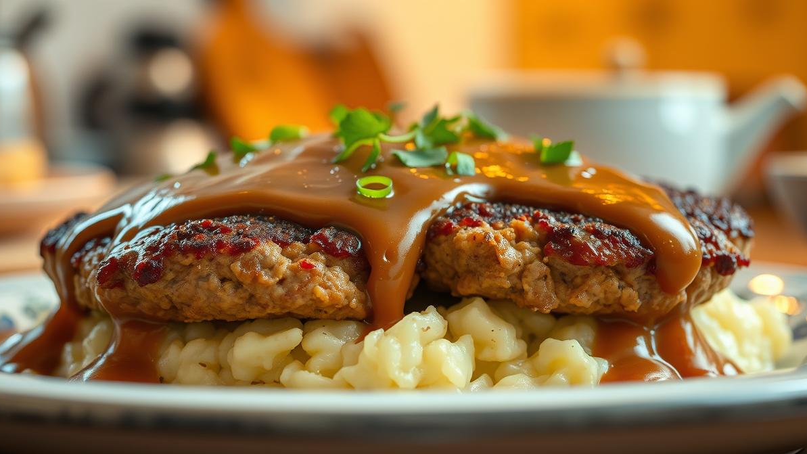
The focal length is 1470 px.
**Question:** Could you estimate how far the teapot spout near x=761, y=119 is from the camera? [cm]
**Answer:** About 102.0 centimeters.

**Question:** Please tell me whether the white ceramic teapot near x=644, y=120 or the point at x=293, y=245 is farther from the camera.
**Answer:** The white ceramic teapot near x=644, y=120.

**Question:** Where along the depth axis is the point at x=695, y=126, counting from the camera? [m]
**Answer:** About 0.998 meters.

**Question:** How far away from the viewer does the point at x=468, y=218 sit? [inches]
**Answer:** About 20.4 inches.

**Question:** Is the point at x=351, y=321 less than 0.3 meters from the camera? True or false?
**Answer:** False.

